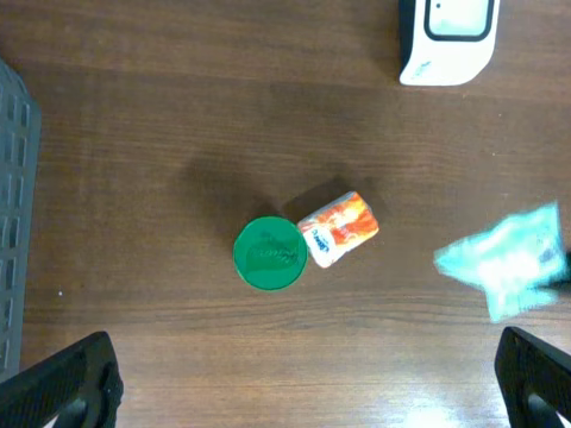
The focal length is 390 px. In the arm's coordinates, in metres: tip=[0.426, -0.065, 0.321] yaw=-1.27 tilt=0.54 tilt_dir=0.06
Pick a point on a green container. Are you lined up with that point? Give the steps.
Green container: at (269, 245)
Going straight down, the gripper lands at: (269, 271)
Gap right in the image ~ 0.000 m
Gap up in the image ~ 0.022 m
Image right, in the arm's axes = (cos(yaw), sin(yaw)) = (cos(-1.27), sin(-1.27)) = (0.296, -0.955)
Image up, in the arm's axes = (-sin(yaw), cos(yaw)) = (0.955, 0.296)
Move = gap right * image right + gap up * image up = 0.000 * (0.296, -0.955) + 0.022 * (0.955, 0.296) = (0.021, 0.007) m
Goal = tip + move = (0.426, -0.065) + (0.021, 0.007) = (0.447, -0.058) m
Length of the move = sqrt(0.021**2 + 0.007**2) = 0.022 m
Lined up (within 0.02 m)? 0.022 >= 0.02, so no
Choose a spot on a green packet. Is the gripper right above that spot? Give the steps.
Green packet: at (507, 260)
Going straight down, the gripper lands at: (269, 271)
Gap right in the image ~ 0.161 m
Gap up in the image ~ 0.014 m
Image right, in the arm's axes = (cos(yaw), sin(yaw)) = (cos(-1.27), sin(-1.27)) = (0.296, -0.955)
Image up, in the arm's axes = (-sin(yaw), cos(yaw)) = (0.955, 0.296)
Move = gap right * image right + gap up * image up = 0.161 * (0.296, -0.955) + 0.014 * (0.955, 0.296) = (0.061, -0.150) m
Goal = tip + move = (0.426, -0.065) + (0.061, -0.150) = (0.487, -0.215) m
Length of the move = sqrt(0.061**2 + (-0.150)**2) = 0.162 m
Lined up (within 0.02 m)? 0.162 >= 0.02, so no
